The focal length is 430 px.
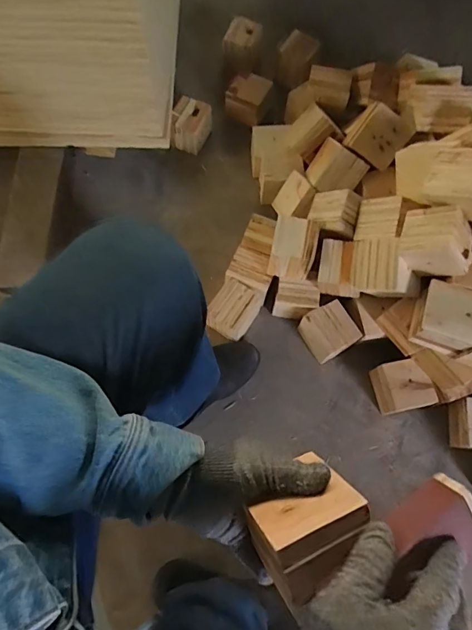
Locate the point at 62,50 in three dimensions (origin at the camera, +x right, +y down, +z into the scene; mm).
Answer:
(-340, -519, 827)

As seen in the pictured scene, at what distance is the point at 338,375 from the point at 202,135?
798mm

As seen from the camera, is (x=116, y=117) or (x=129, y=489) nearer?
(x=129, y=489)

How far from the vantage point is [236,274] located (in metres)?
0.92

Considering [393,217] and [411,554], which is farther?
[393,217]

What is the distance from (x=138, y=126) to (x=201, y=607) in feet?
3.23

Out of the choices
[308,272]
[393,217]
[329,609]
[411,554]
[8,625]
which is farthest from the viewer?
[308,272]

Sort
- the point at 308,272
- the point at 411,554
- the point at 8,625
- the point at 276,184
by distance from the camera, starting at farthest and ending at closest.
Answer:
the point at 276,184, the point at 308,272, the point at 411,554, the point at 8,625

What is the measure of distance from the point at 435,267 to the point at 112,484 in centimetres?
64.9

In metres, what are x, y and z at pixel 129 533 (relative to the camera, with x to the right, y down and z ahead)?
(-0.203, 0.416, 0.814)

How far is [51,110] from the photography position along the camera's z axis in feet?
3.10

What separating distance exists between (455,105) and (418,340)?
1.593 ft

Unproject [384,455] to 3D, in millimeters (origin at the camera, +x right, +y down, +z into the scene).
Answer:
(303, 288, 876)

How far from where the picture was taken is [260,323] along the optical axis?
0.97 meters

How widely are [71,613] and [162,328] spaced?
0.26m

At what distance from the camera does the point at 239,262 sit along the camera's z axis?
93.6cm

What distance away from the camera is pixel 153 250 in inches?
15.73

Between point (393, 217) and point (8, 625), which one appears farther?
point (393, 217)

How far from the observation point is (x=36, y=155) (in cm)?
103.0

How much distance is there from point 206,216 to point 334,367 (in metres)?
0.52

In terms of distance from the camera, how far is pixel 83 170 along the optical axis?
3.685 feet

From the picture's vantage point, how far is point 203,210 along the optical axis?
114.1 centimetres

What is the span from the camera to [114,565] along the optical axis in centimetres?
77.1
